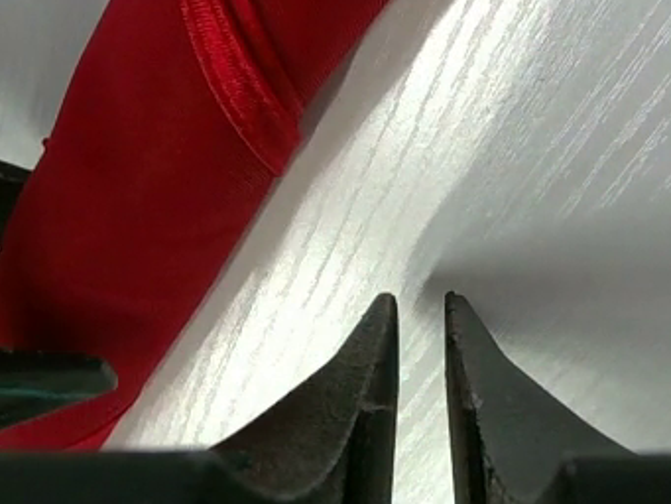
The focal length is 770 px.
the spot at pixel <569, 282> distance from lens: 0.136 m
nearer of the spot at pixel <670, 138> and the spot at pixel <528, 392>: the spot at pixel <528, 392>
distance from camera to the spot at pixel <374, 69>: 0.140 m
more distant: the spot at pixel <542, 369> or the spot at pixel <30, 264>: the spot at pixel <30, 264>
